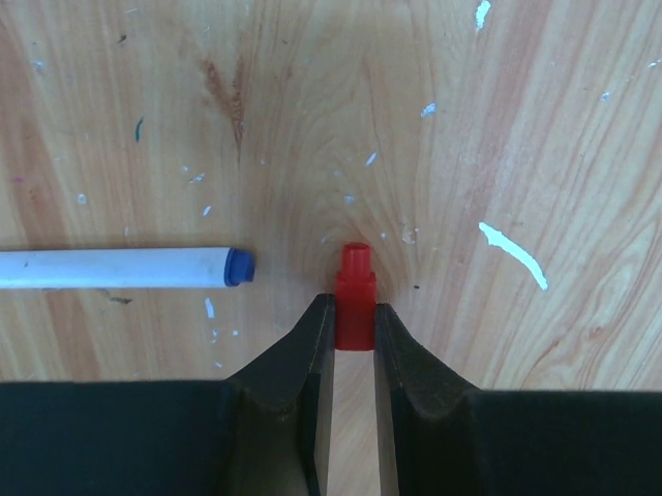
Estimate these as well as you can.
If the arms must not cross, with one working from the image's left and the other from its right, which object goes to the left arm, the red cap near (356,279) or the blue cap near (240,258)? the blue cap
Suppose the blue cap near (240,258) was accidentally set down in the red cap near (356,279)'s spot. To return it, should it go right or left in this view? left
